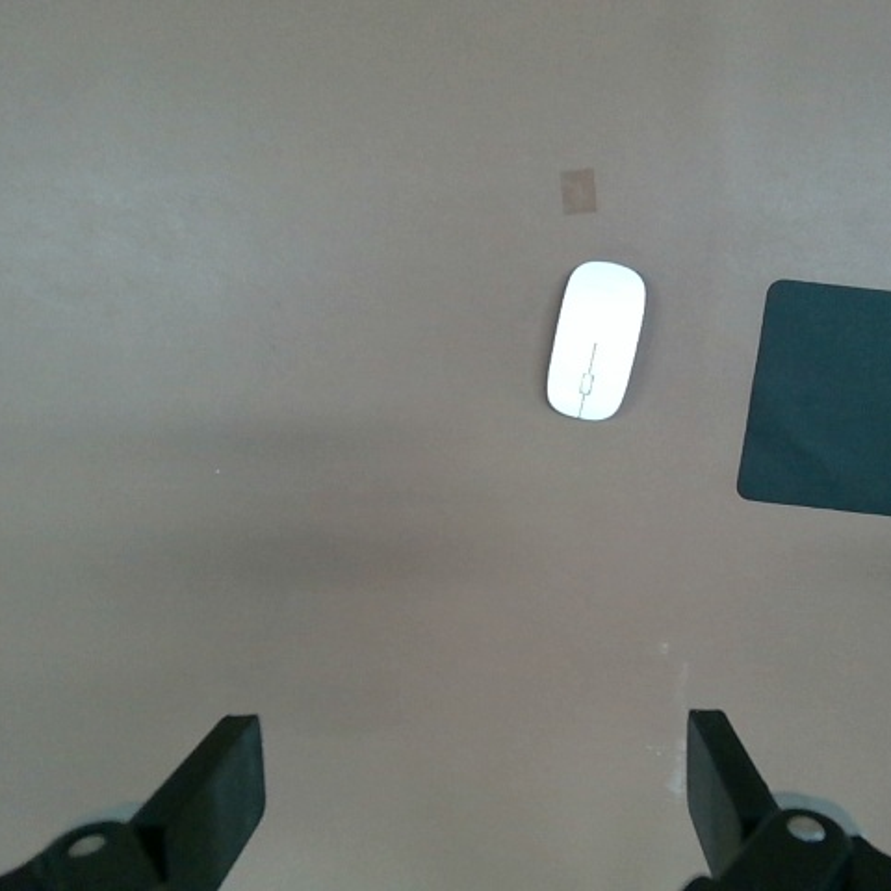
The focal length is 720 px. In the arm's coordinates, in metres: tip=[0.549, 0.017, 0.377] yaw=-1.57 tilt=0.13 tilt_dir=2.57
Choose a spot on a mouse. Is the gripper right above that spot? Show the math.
Mouse: pixel (594, 340)
Spot straight below the gripper: (546, 435)
Error right in the picture ~ 0.036 m
Error up in the picture ~ 0.070 m
Picture right, in the arm's axes = (cos(yaw), sin(yaw)) = (cos(-1.57), sin(-1.57)) = (0.001, -1.000)
Picture up, in the arm's axes = (-sin(yaw), cos(yaw)) = (1.000, 0.001)
Move = error right * picture right + error up * picture up = 0.036 * (0.001, -1.000) + 0.070 * (1.000, 0.001) = (0.070, -0.036) m
New position = tip + move = (0.549, 0.017) + (0.070, -0.036) = (0.619, -0.019) m
Length of the move = sqrt(0.070**2 + (-0.036)**2) = 0.079 m
Lined up (within 0.02 m)? 0.079 >= 0.02, so no
